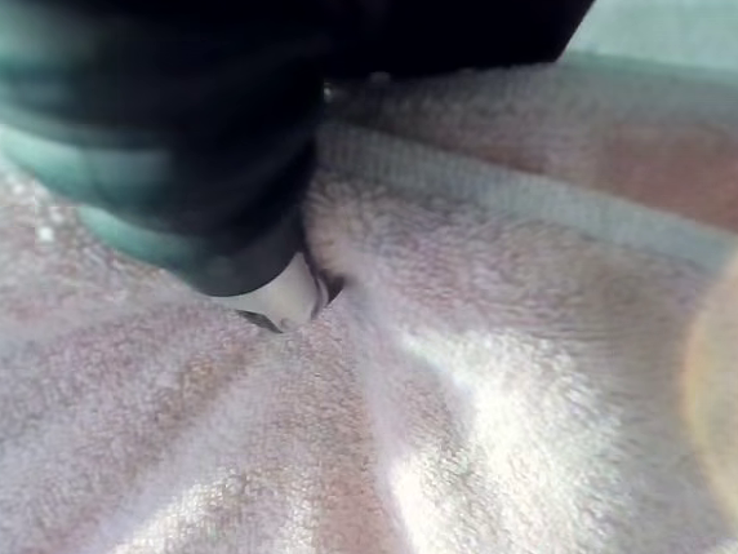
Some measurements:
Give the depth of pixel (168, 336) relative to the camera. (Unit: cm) about 10.3cm
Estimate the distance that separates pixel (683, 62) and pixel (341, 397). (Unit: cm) about 14.3cm
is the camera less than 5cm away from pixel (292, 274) nope
